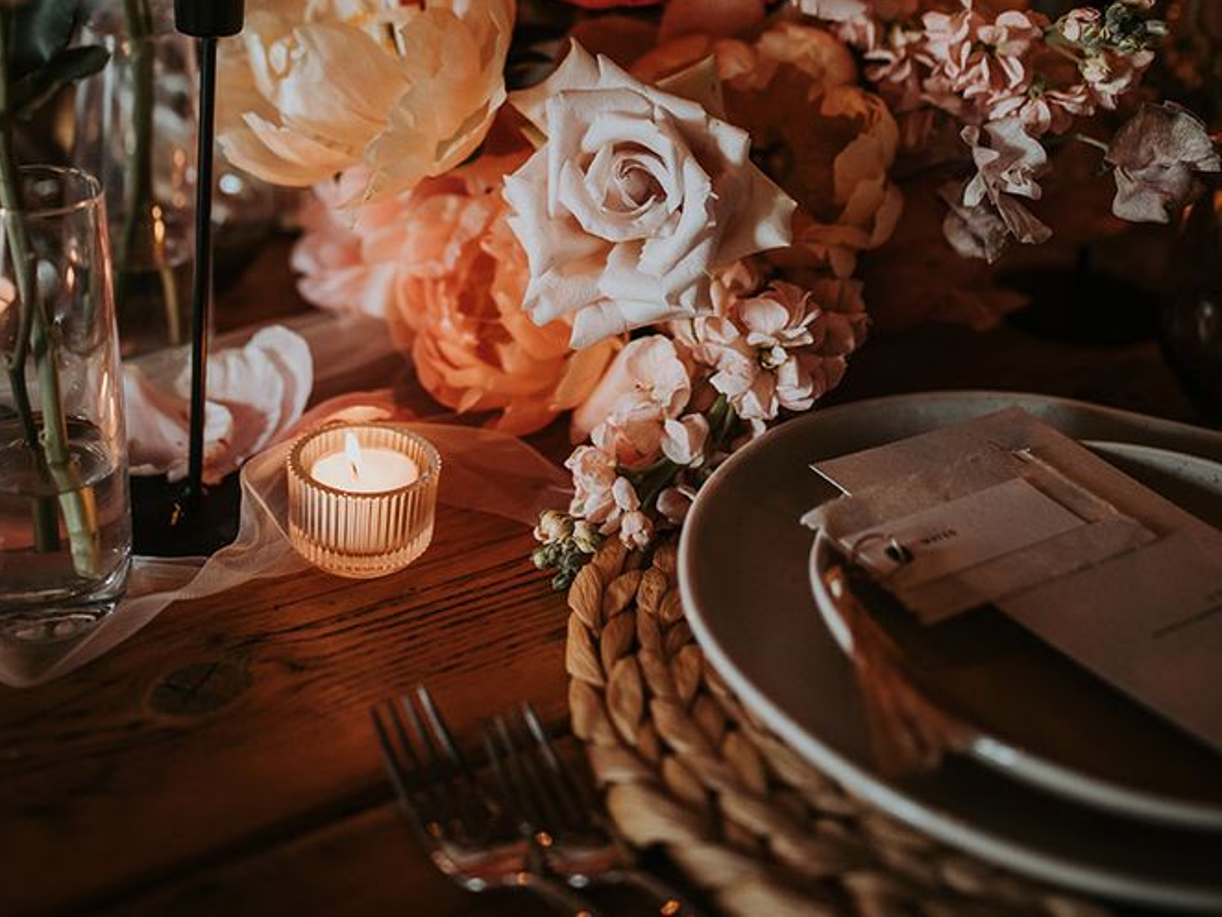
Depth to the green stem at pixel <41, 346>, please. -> ~0.785 m
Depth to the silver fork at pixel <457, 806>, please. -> ~0.751 m
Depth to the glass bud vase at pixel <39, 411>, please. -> ~0.803 m
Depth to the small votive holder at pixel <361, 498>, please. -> ~0.851 m
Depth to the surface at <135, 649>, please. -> ~0.821 m
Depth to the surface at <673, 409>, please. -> ~0.873 m
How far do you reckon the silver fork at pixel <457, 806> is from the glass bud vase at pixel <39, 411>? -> ~0.194 m
